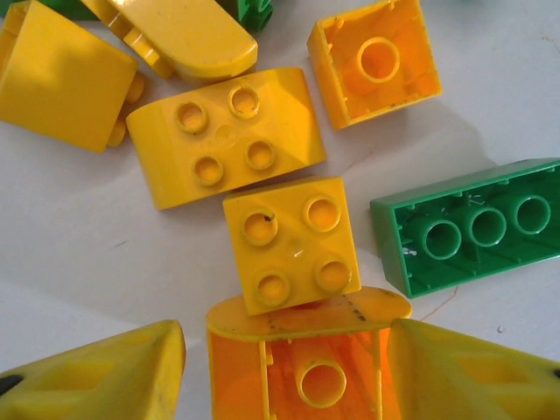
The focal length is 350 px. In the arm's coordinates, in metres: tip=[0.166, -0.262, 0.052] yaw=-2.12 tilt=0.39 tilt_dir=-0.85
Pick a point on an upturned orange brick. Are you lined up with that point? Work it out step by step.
Upturned orange brick: at (254, 367)
Where the gripper would land: (286, 337)
Gap right in the picture ≈ -0.008 m
Gap up in the picture ≈ -0.007 m
Picture right, in the arm's axes = (cos(yaw), sin(yaw)) = (cos(-2.12), sin(-2.12)) = (-0.522, -0.853)
Picture up, in the arm's axes = (-sin(yaw), cos(yaw)) = (0.853, -0.522)
Move = gap right × picture right + gap up × picture up = -0.008 × (-0.522, -0.853) + (-0.007) × (0.853, -0.522) = (-0.002, 0.010) m
Target = tip + move = (0.166, -0.262) + (-0.002, 0.010) = (0.164, -0.252) m
Distance to move = √((-0.002)² + 0.010²) = 0.010 m
Lined up (within 0.02 m)? 0.010 < 0.02, so yes
